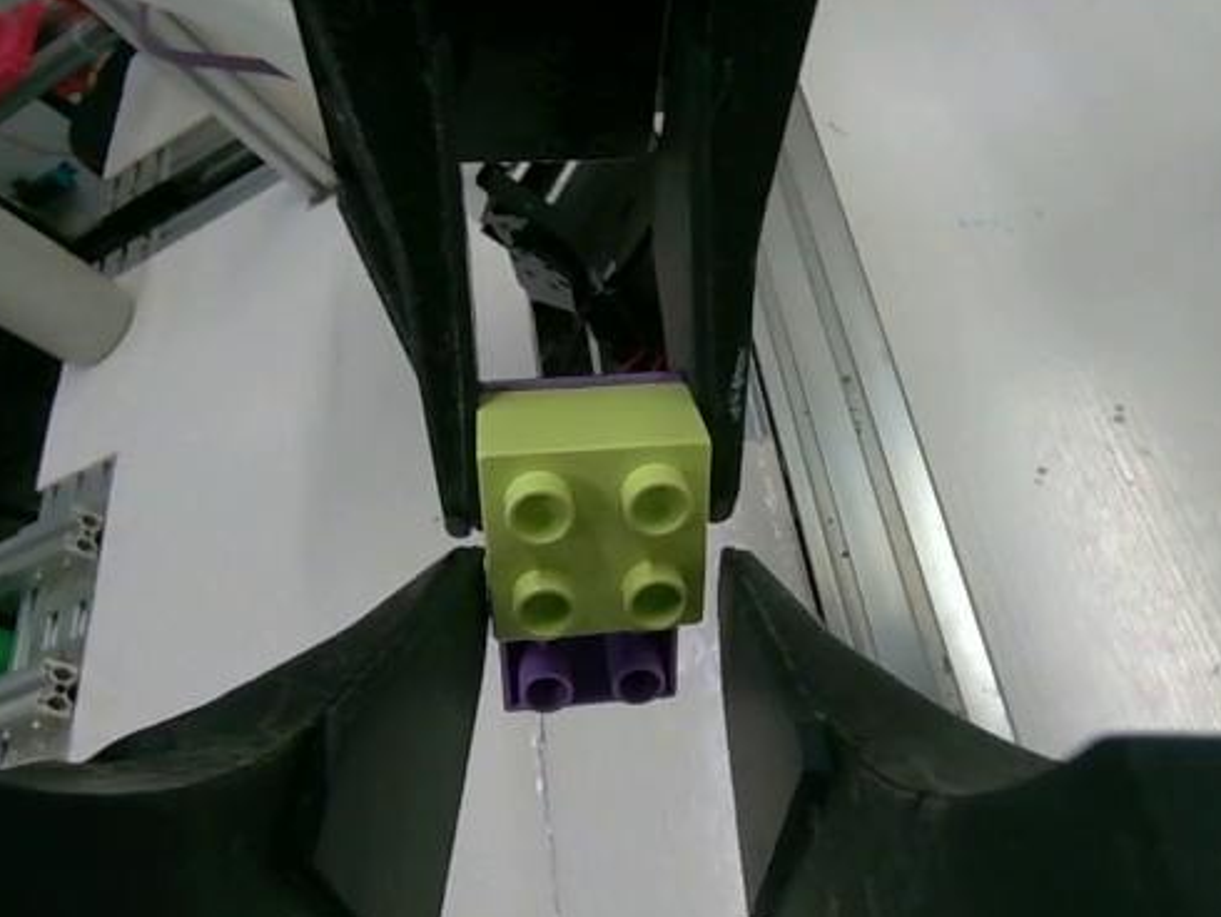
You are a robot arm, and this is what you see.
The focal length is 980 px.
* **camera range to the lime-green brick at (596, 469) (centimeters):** 13.1
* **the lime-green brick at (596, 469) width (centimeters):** 3.0
